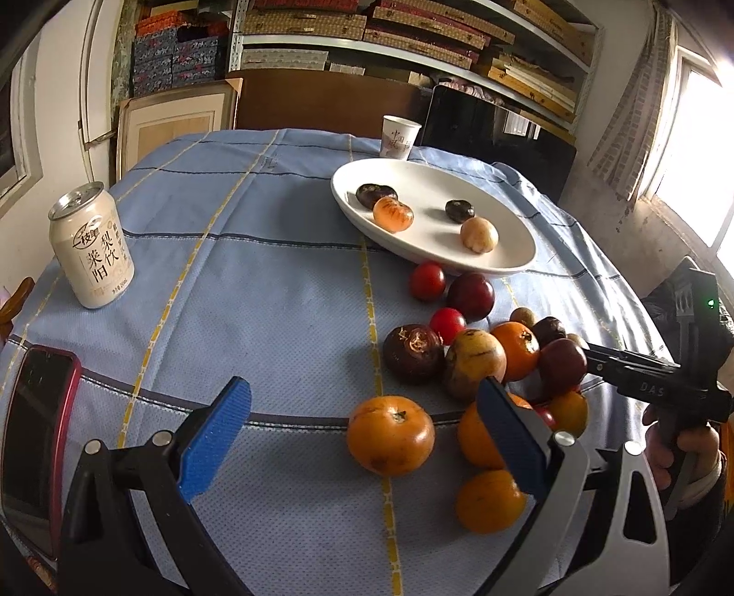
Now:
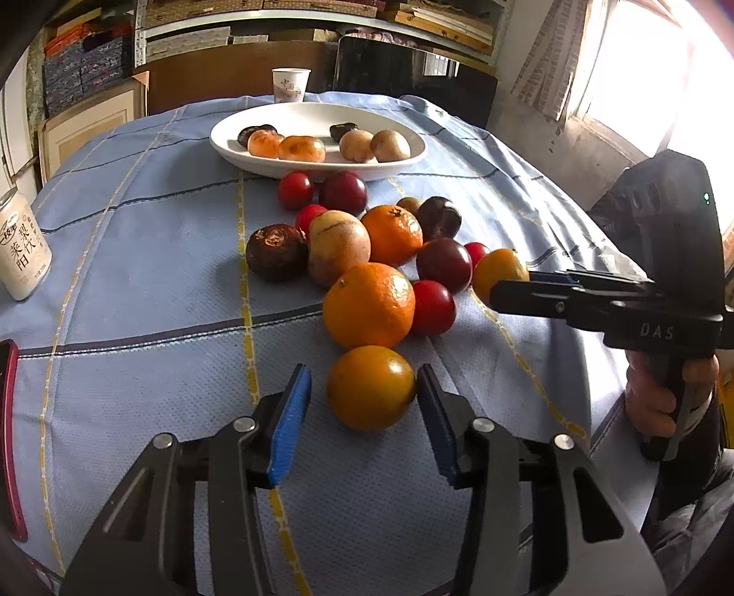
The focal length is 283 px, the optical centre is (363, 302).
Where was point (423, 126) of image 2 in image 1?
[519, 207]
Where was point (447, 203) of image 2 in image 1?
[558, 325]
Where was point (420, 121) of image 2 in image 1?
[516, 199]
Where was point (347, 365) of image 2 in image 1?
[488, 490]
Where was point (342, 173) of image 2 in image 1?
[475, 276]
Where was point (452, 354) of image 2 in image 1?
hidden
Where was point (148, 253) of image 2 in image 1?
[263, 313]
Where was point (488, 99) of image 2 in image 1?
[565, 169]
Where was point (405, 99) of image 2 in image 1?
[498, 167]
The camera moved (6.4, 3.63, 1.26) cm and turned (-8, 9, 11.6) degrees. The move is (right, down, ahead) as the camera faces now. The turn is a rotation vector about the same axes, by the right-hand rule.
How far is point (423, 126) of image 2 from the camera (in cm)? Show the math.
In image 1: (519, 207)
Lens distortion: too large to triangulate
Estimated depth ≈ 47.2 cm
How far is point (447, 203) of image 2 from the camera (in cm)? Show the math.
In image 1: (558, 325)
Lens distortion: too large to triangulate
Estimated depth ≈ 20.1 cm
